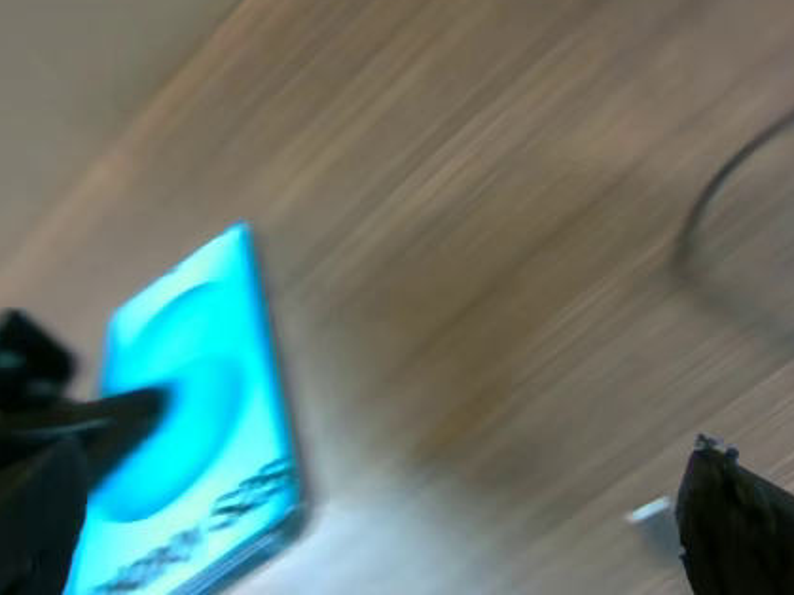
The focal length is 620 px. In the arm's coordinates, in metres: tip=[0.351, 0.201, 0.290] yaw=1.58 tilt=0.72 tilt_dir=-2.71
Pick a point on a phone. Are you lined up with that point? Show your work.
Phone: pixel (198, 506)
Going straight down, the gripper lands at: (553, 410)
Gap right in the image ~ -0.060 m
Gap up in the image ~ -0.014 m
Image right, in the arm's axes = (cos(yaw), sin(yaw)) = (cos(1.58), sin(1.58)) = (-0.009, 1.000)
Image up, in the arm's axes = (-sin(yaw), cos(yaw)) = (-1.000, -0.009)
Move = gap right * image right + gap up * image up = -0.060 * (-0.009, 1.000) + (-0.014) * (-1.000, -0.009) = (0.015, -0.060) m
New position = tip + move = (0.351, 0.201) + (0.015, -0.060) = (0.366, 0.141) m
Length of the move = sqrt(0.015**2 + (-0.060)**2) = 0.062 m
Lined up (within 0.02 m)? 0.062 >= 0.02, so no
